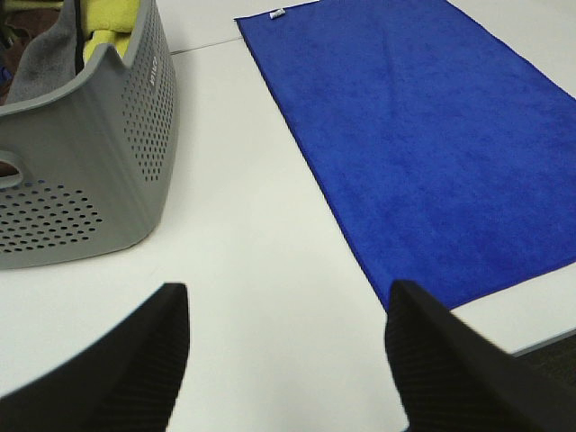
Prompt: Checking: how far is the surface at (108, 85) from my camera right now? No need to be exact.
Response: The surface at (108, 85) sits about 14 in away.

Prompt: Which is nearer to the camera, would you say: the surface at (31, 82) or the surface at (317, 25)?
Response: Pretty sure it's the surface at (31, 82).

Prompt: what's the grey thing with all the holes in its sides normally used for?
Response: holding laundry or other items

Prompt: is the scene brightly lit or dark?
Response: brightly lit

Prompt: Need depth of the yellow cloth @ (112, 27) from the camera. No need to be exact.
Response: Somewhere near 21 in.

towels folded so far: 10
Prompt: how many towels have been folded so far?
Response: 10 towels have been folded so far.

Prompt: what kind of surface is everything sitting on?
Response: a plain white tabletop

